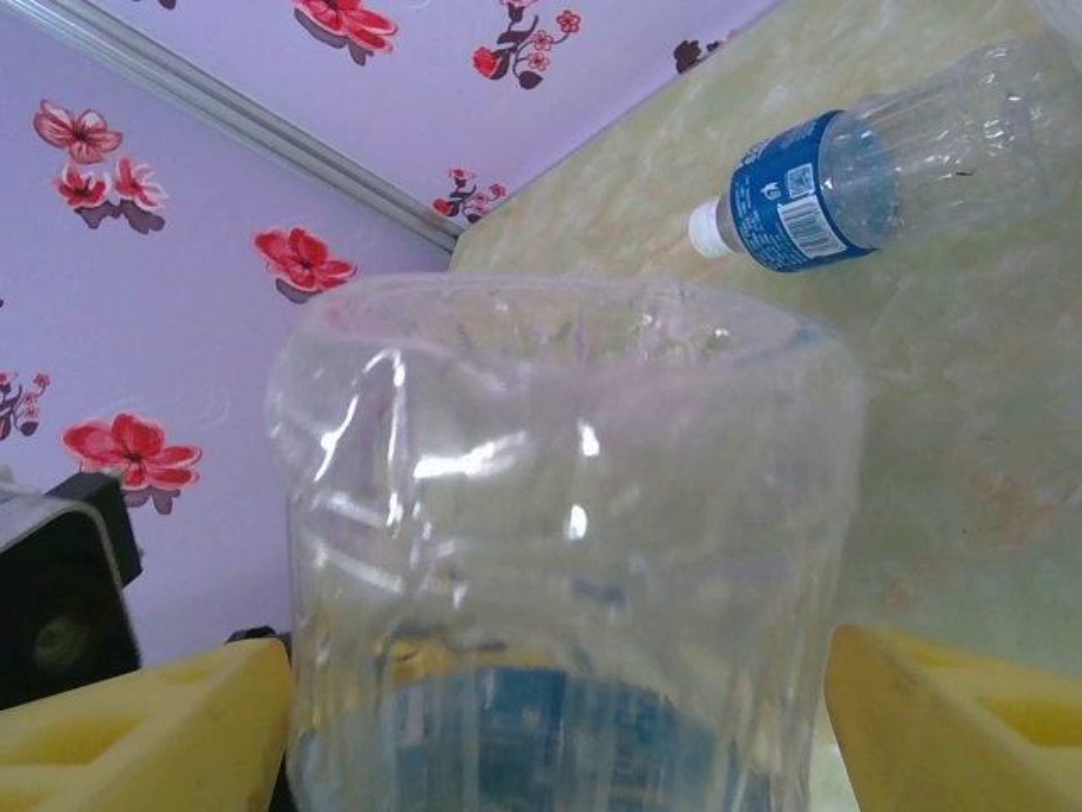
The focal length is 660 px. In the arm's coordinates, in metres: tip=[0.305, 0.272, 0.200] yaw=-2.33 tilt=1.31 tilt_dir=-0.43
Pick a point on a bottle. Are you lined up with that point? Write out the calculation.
Bottle: pixel (959, 153)
Spot straight below the gripper: (1081, 809)
Offset right in the picture ~ 0.075 m (as if seen from straight overhead; perspective puts the point's pixel left of the landing spot)
Offset up in the picture ~ 0.183 m
Picture right, in the arm's axes = (cos(yaw), sin(yaw)) = (cos(-2.33), sin(-2.33)) = (-0.688, -0.725)
Picture up, in the arm's axes = (-sin(yaw), cos(yaw)) = (0.725, -0.688)
Move = offset right * picture right + offset up * picture up = 0.075 * (-0.688, -0.725) + 0.183 * (0.725, -0.688) = (0.081, -0.180) m
Target = tip + move = (0.305, 0.272) + (0.081, -0.180) = (0.386, 0.092) m
Length of the move = sqrt(0.081**2 + (-0.180)**2) = 0.197 m
Lined up (within 0.02 m)? 0.197 >= 0.02, so no
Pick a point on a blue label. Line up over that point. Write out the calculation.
Blue label: pixel (786, 229)
Spot straight below the gripper: (1081, 809)
Offset right in the picture ~ 0.011 m (as if seen from straight overhead; perspective puts the point's pixel left of the landing spot)
Offset up in the picture ~ 0.213 m
Picture right, in the arm's axes = (cos(yaw), sin(yaw)) = (cos(-2.33), sin(-2.33)) = (-0.688, -0.725)
Picture up, in the arm's axes = (-sin(yaw), cos(yaw)) = (0.725, -0.688)
Move = offset right * picture right + offset up * picture up = 0.011 * (-0.688, -0.725) + 0.213 * (0.725, -0.688) = (0.147, -0.155) m
Target = tip + move = (0.305, 0.272) + (0.147, -0.155) = (0.452, 0.117) m
Length of the move = sqrt(0.147**2 + (-0.155)**2) = 0.214 m
Lined up to begin with (within 0.02 m)? 0.214 >= 0.02, so no
